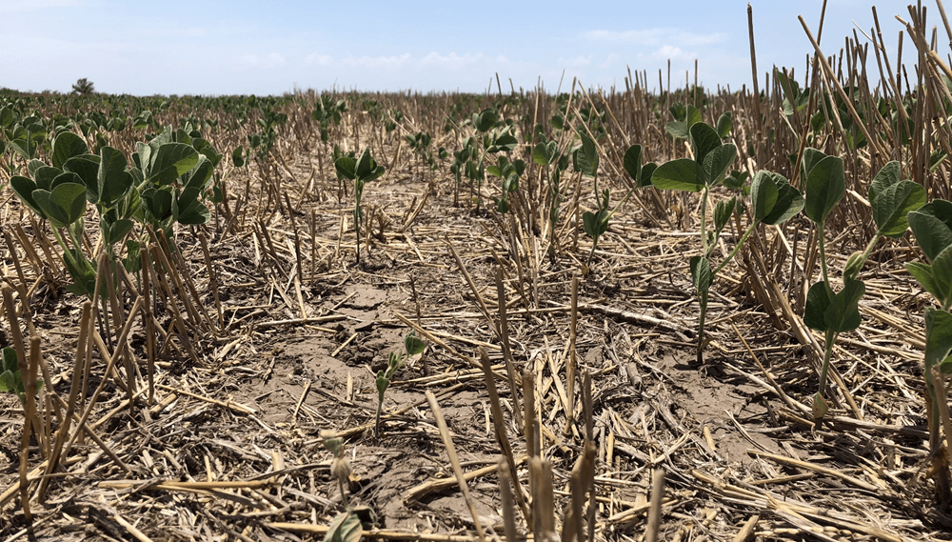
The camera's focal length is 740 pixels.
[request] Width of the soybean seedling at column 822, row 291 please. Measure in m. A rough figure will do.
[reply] 0.07 metres.
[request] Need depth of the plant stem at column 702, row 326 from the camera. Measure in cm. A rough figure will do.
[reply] 67 centimetres.
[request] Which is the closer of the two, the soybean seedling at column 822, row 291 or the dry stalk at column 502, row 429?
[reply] The dry stalk.
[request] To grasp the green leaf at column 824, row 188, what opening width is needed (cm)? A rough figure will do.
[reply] 3 centimetres.
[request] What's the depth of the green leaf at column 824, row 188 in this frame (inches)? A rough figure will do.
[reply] 22 inches.
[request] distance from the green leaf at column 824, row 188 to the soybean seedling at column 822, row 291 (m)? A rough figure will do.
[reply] 0.08 metres.
